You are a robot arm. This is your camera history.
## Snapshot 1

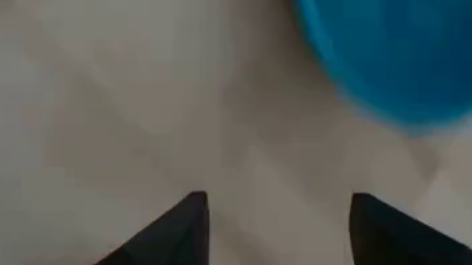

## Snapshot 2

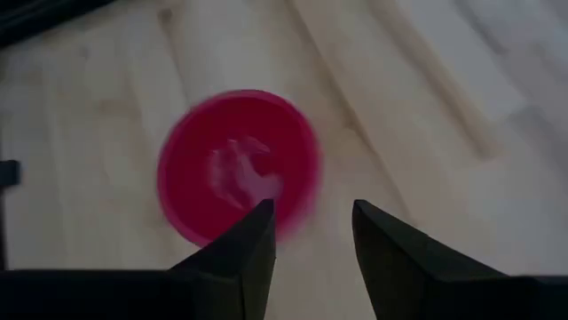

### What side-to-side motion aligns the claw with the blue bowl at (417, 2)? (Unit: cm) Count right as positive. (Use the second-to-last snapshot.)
+10.2

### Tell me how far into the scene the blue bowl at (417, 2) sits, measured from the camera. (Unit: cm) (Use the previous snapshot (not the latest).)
27.3

